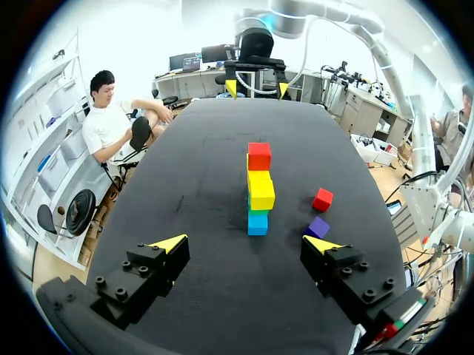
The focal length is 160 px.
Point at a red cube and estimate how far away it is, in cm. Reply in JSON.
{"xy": [259, 151], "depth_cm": 21.1}
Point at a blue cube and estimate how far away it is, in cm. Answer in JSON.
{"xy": [257, 221], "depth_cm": 23.4}
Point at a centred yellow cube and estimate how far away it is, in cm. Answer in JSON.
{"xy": [262, 191], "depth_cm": 20.1}
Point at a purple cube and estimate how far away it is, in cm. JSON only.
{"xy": [318, 228], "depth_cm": 22.4}
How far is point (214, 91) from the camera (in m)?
2.580
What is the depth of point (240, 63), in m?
0.269
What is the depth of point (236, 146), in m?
0.417
